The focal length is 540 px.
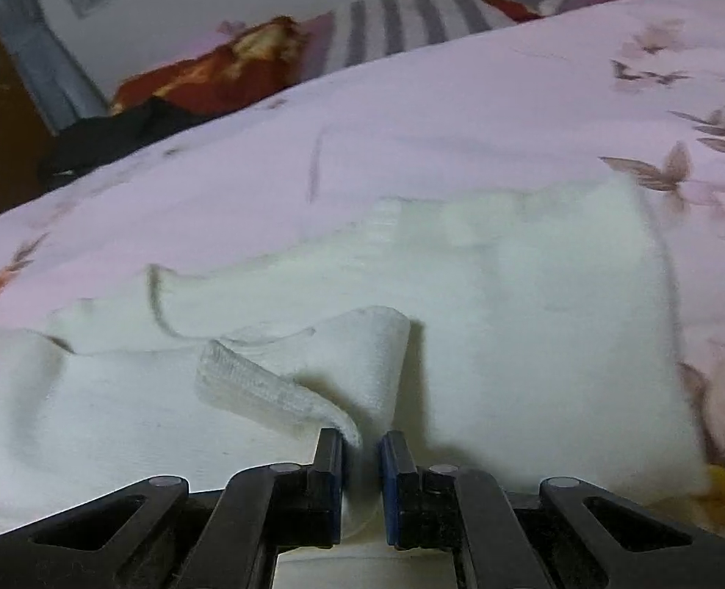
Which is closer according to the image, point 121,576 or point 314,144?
point 121,576

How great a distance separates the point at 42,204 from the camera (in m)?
0.532

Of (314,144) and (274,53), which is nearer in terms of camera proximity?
(314,144)

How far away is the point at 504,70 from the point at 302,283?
0.226 m

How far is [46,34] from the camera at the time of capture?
1611 mm

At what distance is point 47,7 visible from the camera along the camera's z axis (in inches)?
62.58

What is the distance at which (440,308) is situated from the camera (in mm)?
234

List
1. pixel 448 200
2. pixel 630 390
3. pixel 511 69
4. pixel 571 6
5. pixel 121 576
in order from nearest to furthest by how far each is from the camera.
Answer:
pixel 121 576
pixel 630 390
pixel 448 200
pixel 511 69
pixel 571 6

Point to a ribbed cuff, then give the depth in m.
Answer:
(260, 385), 0.169 m

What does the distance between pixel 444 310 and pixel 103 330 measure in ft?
0.713

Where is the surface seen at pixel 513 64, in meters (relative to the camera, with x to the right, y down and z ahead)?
(0.112, -0.171, 0.371)

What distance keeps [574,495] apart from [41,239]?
51.6 cm

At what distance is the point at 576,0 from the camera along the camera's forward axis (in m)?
1.001

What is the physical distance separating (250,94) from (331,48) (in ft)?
1.314

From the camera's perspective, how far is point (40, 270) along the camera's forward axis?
41.5 centimetres

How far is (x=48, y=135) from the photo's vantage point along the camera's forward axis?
75.94 inches

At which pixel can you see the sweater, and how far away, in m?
(546, 333), 0.206 m

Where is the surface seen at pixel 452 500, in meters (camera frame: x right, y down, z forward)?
(0.016, 0.035, 0.089)

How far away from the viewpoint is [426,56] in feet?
1.389
